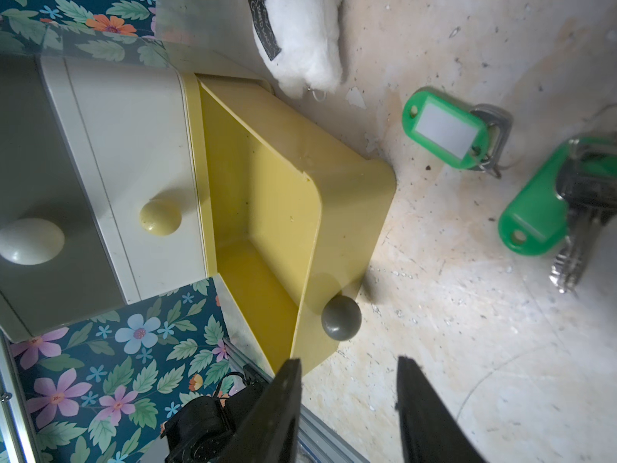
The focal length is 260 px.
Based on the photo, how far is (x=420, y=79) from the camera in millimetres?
124

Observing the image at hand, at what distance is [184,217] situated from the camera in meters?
0.255

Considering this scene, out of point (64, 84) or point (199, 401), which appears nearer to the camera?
point (64, 84)

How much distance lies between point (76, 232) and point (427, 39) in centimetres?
26.2

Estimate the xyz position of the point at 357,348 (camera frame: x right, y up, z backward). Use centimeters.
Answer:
(4.5, -9.6, -22.5)

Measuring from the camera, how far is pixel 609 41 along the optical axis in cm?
6.9

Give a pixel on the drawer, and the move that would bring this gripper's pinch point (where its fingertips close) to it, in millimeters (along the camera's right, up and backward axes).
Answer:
(272, 209), offset (-49, 72, -196)

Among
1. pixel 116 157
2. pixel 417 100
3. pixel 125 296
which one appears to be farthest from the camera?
pixel 125 296

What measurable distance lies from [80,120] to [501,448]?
1.025 ft

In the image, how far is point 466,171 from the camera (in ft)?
0.376

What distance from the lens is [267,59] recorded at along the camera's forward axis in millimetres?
172

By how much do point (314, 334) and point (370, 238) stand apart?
83 millimetres

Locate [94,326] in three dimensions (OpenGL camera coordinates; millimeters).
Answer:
(-498, -209, -691)

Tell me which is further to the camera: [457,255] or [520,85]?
[457,255]

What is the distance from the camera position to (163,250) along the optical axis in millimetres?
262

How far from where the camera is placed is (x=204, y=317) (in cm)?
80.9

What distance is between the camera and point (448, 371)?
0.151m

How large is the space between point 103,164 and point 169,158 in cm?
4.1
